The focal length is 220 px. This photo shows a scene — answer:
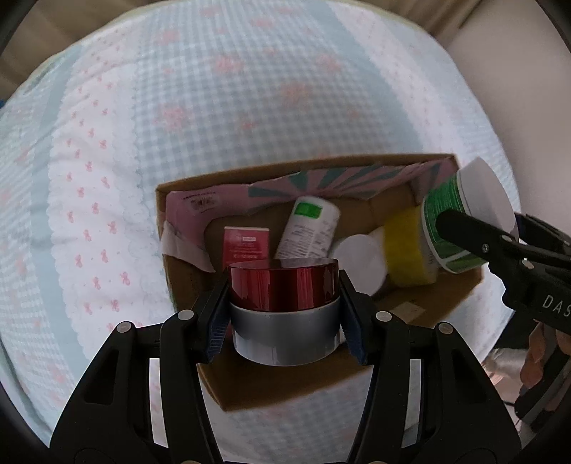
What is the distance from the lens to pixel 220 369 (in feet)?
0.444

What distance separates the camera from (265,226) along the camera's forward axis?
22.4cm

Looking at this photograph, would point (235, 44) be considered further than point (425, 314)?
Yes

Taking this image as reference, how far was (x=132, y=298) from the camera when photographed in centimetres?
18.5

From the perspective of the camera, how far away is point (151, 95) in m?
0.221

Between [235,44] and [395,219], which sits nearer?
[395,219]

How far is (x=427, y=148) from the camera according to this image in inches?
12.01

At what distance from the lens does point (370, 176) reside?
194 millimetres

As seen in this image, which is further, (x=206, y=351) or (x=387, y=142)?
(x=387, y=142)

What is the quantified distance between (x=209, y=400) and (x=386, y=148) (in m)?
0.408

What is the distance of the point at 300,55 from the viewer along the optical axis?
11.03 inches

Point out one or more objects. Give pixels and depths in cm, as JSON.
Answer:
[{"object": "white bottle", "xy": [309, 232], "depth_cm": 19.6}]

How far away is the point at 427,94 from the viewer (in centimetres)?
34.0

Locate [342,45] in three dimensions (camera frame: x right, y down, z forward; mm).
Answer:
(109, -335, 308)

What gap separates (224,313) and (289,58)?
351 mm

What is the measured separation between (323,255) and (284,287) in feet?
0.409

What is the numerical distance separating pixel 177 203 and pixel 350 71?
0.344 m

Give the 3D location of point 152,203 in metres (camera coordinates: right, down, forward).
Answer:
(-0.145, -0.019, 0.207)
